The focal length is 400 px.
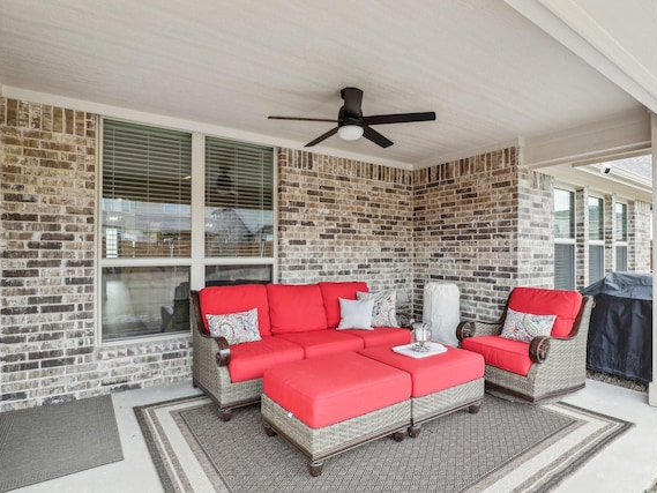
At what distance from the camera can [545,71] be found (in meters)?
2.96

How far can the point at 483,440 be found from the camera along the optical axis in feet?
9.16

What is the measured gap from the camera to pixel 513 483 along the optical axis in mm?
2293

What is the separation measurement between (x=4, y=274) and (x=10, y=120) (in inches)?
50.6

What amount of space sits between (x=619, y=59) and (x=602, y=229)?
556cm

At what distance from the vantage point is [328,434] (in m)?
2.41

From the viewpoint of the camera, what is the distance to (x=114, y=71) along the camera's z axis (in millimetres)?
3039

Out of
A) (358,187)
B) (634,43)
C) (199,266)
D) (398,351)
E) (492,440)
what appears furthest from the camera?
(358,187)

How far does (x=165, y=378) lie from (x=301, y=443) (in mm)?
2154

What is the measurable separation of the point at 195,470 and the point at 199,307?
1.63 m

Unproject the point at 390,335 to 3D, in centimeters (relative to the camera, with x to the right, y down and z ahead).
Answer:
(64, 92, 413)

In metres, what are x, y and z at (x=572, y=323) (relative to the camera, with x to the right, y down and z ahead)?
(2.30, 0.73, 3.77)

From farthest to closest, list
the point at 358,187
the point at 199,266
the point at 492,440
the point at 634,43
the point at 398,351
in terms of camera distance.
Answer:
the point at 358,187, the point at 199,266, the point at 398,351, the point at 492,440, the point at 634,43

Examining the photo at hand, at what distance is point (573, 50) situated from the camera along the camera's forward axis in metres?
2.12

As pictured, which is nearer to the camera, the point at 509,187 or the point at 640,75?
the point at 640,75

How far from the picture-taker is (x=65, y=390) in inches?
139

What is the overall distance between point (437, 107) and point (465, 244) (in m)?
2.16

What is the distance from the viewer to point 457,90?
3349mm

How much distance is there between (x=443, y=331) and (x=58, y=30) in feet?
15.5

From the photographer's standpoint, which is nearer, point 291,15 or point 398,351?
point 291,15

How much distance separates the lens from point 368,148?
5.14 meters

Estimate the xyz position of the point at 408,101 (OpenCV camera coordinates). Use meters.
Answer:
(0.71, -1.29, 3.55)

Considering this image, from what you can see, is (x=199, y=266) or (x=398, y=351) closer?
(x=398, y=351)
